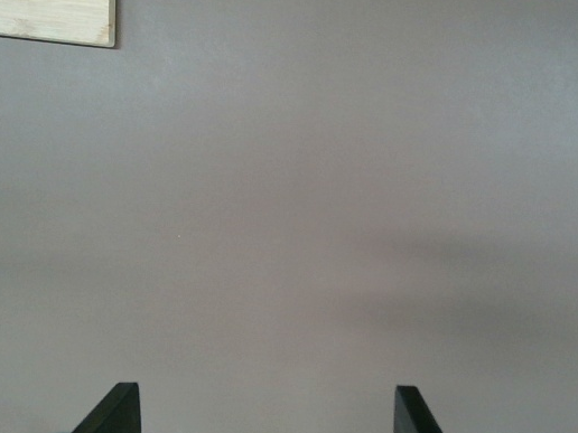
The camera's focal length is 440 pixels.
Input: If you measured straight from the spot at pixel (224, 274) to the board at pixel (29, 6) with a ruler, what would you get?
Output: It comes to 0.386 m.
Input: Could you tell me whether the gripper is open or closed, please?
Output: It is open
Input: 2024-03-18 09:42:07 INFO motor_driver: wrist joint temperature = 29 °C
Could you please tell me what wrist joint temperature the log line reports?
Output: The log line reports a wrist joint temperature of 29 °C.
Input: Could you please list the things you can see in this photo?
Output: A plain grey surface, the corner of a light wooden board, and two dark gripper fingers.
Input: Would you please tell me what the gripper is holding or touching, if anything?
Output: Nothing that can be seen
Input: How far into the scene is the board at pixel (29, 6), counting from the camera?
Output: It's about 0.510 m away.
